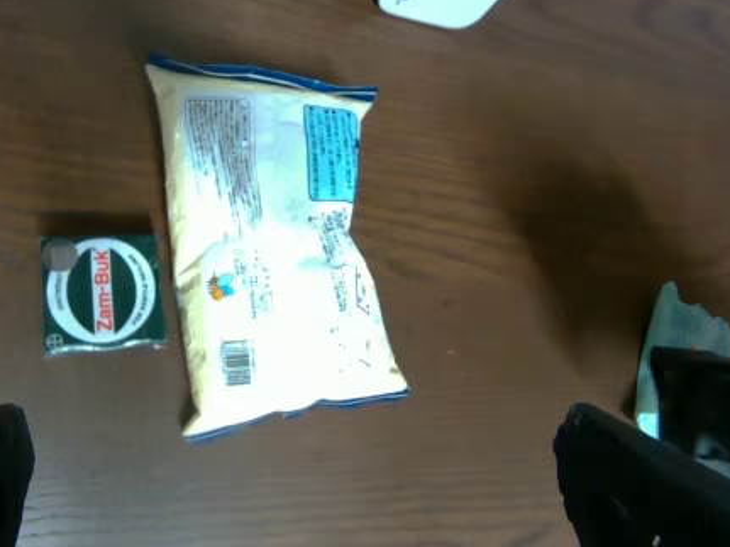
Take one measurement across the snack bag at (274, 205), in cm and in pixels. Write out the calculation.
Actual size ≈ 19.5 cm
Opposite edges: (261, 70), (296, 411)
Size in the image = √((296 - 261)² + (411 - 70)²) = 343 px
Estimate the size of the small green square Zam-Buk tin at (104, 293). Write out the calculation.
Actual size ≈ 5.9 cm
Opposite edges: (44, 296), (159, 292)
Size in the image = √((159 - 44)² + (296 - 292)²) = 115 px
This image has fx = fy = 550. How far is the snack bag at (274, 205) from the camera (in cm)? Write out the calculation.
Distance from the camera = focal length · actual size / size in the image = 550 · 19.5 / 343 = 31.3 cm
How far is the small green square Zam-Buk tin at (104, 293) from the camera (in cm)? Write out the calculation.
Distance from the camera = focal length · actual size / size in the image = 550 · 5.9 / 115 = 28.2 cm
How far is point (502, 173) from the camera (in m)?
0.43
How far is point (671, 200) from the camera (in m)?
0.50
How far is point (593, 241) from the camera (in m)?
0.46
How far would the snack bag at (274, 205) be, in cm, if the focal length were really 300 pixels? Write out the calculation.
Distance from the camera = focal length · actual size / size in the image = 300 · 19.5 / 343 = 17.1 cm
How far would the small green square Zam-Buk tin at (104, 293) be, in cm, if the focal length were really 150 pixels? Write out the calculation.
Distance from the camera = focal length · actual size / size in the image = 150 · 5.9 / 115 = 7.7 cm
